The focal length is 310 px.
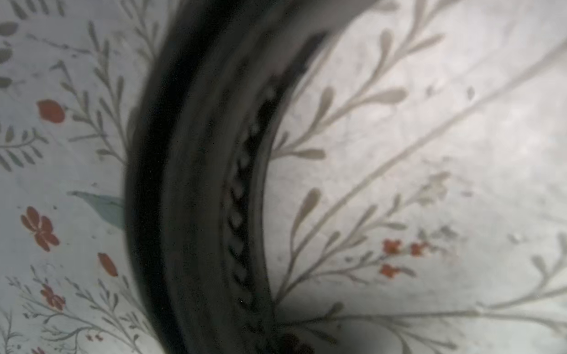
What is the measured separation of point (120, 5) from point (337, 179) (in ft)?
0.18

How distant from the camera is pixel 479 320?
0.07 metres

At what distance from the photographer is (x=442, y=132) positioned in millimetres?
57

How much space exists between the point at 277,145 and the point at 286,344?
5.9cm

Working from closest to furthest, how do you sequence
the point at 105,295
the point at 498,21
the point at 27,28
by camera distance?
the point at 498,21 < the point at 27,28 < the point at 105,295

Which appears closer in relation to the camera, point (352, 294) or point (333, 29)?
point (333, 29)

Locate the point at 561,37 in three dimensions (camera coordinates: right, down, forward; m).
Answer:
(0.039, -0.019, 0.048)

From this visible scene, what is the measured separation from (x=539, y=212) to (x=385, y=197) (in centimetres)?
2.6

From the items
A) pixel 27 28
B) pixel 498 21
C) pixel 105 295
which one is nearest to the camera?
pixel 498 21

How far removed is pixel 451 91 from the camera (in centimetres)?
5.4

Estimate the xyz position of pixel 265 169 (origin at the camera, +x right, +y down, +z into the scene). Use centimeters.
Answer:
(-0.4, -0.2, 7.0)

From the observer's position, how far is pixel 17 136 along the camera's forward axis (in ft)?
0.29

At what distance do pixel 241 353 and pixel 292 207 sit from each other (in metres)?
0.04

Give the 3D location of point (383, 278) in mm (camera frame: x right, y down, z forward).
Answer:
(23, 22, 72)

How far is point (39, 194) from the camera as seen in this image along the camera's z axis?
96 millimetres

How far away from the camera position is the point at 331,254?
73 millimetres

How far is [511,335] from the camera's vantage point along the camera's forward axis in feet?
0.23

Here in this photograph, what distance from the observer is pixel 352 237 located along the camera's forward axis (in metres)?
0.07

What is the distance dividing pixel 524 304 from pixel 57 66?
0.383ft

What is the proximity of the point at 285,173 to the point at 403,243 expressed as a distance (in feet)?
0.10

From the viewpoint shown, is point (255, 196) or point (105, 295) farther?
point (105, 295)

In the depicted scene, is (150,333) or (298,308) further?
(150,333)

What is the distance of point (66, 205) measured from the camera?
0.309 feet
